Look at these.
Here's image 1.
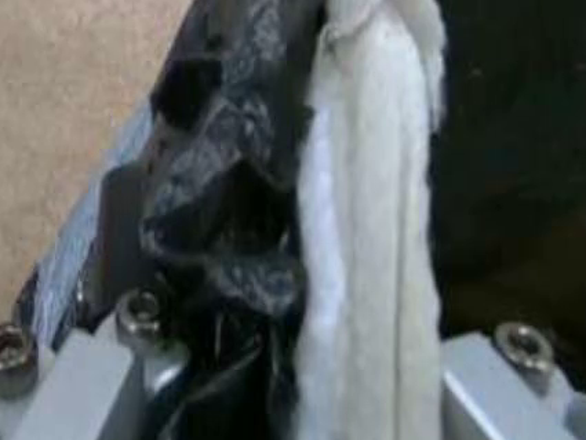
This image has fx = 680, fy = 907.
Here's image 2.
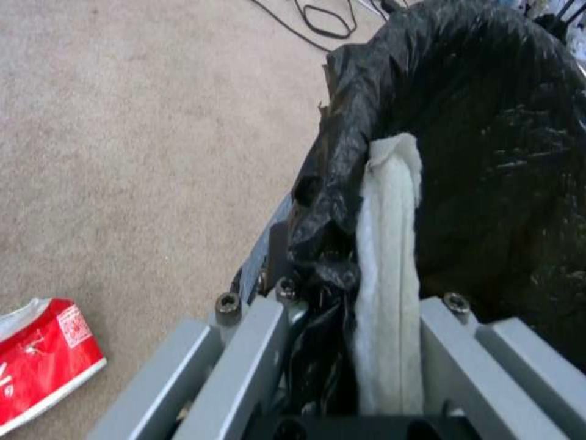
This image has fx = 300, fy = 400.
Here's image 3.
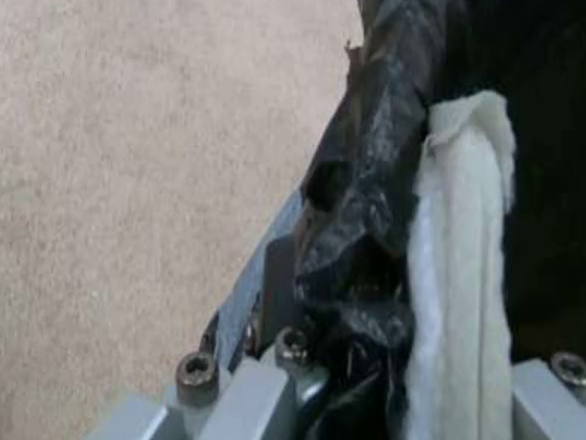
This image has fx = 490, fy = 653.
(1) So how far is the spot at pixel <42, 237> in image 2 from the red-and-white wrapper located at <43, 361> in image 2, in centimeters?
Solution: 16.0 centimeters
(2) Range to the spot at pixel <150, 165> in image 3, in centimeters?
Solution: 57.1 centimeters
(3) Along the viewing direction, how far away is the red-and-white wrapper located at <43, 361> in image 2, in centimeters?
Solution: 33.4 centimeters
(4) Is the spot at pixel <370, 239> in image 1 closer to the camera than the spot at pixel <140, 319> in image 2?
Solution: yep
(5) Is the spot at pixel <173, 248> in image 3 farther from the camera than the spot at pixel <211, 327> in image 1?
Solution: yep
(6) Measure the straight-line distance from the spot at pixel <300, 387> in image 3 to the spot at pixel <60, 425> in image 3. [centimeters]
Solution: 37.5 centimeters
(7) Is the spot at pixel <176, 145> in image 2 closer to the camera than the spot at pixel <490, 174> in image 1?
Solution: nope
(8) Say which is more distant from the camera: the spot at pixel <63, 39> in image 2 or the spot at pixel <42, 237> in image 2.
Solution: the spot at pixel <63, 39> in image 2
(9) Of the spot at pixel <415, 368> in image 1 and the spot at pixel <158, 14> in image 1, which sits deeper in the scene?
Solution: the spot at pixel <158, 14> in image 1
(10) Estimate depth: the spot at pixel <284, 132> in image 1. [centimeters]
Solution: 9.2 centimeters
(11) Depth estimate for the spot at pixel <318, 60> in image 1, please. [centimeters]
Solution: 9.8 centimeters
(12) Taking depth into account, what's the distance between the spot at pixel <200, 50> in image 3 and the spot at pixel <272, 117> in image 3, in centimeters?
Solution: 13.3 centimeters
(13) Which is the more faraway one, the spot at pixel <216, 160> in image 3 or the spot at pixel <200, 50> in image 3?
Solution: the spot at pixel <200, 50> in image 3
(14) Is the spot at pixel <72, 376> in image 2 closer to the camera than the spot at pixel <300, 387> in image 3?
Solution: nope
